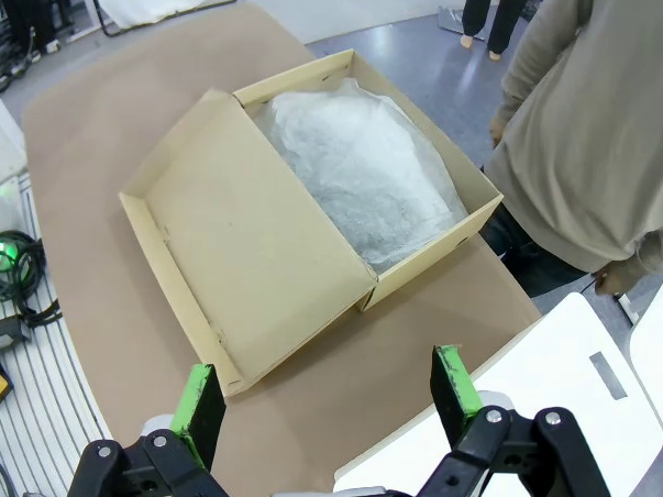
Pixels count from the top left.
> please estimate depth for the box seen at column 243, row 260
47.4 centimetres
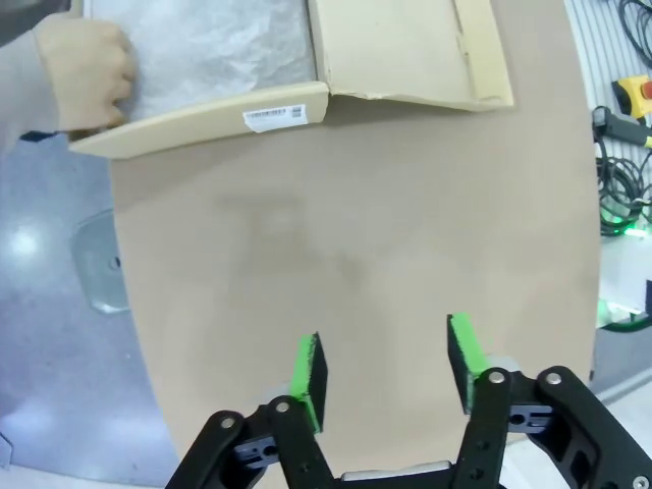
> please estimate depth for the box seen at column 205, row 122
27.4 centimetres
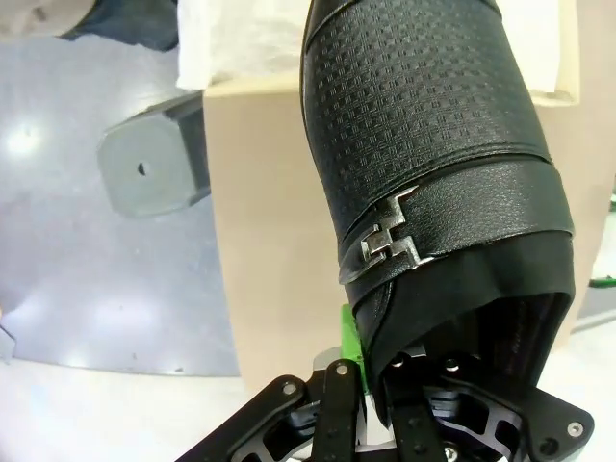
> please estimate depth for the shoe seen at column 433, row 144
9.8 centimetres
